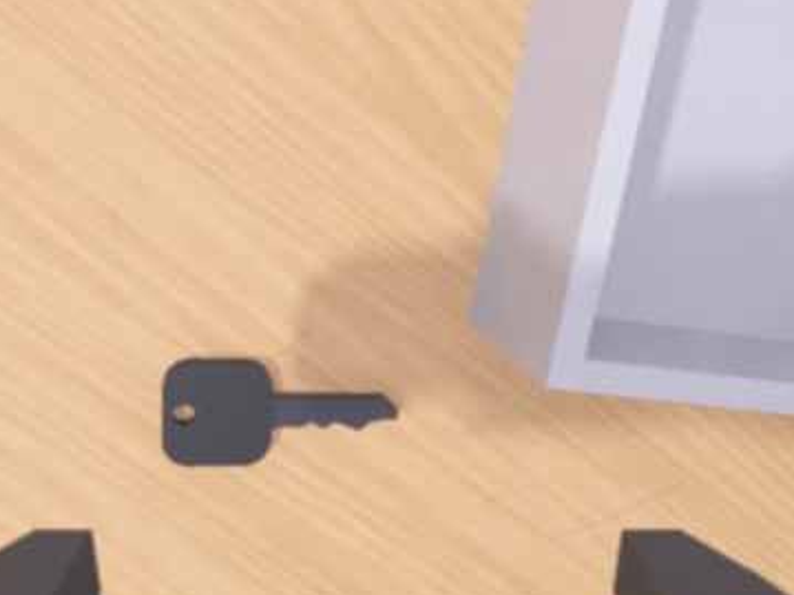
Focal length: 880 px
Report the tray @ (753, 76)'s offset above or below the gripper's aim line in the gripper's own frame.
Jog 46 mm up.
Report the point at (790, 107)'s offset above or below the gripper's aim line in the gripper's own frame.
Jog 40 mm up.
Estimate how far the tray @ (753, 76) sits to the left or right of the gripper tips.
Something like 77 mm to the right.
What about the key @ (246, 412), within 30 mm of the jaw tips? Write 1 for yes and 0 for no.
0
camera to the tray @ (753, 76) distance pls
That's 170 mm.
